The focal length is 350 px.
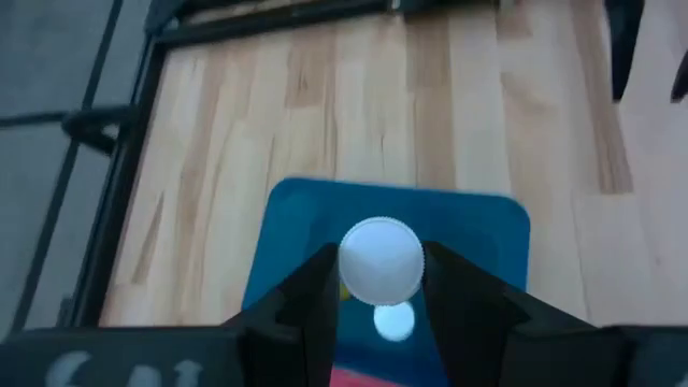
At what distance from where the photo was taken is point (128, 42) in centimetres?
173.0

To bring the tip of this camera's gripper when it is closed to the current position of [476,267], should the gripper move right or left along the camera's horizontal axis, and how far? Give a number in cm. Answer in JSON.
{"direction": "right", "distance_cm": 2.1}

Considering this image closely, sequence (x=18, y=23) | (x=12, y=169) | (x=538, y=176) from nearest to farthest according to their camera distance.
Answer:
1. (x=538, y=176)
2. (x=12, y=169)
3. (x=18, y=23)

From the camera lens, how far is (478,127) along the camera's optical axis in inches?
12.30

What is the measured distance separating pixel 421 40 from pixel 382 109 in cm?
8.6

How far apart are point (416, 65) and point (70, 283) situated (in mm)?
1628

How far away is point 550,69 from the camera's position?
12.25 inches

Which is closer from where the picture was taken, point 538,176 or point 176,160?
point 538,176

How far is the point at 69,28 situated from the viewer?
1923 millimetres

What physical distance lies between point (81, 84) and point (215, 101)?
1848 millimetres

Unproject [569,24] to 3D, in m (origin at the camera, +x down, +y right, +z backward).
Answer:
(-0.161, 0.206, -0.320)

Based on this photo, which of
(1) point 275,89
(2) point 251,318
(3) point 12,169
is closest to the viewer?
(2) point 251,318

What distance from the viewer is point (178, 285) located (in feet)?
1.142

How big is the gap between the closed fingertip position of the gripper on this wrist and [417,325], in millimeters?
193

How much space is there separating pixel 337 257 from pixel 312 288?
0.070ft

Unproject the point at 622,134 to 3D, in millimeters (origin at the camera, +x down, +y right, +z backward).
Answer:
(-51, 223, -279)

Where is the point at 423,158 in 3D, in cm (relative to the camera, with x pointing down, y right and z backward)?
(-3.5, 6.9, -31.7)

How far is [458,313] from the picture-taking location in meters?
0.076

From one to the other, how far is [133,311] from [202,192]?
0.454 ft

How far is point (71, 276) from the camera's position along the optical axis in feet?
4.528

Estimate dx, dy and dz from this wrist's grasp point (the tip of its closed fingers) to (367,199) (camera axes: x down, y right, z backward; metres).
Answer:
(-0.017, 0.006, -0.169)

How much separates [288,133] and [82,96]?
6.203 feet

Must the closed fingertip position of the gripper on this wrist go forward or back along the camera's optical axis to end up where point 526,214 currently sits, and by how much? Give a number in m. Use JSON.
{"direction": "forward", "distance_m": 0.108}

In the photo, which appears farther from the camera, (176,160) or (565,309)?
(176,160)

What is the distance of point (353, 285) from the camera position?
0.093 metres

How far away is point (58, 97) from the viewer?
1759 mm
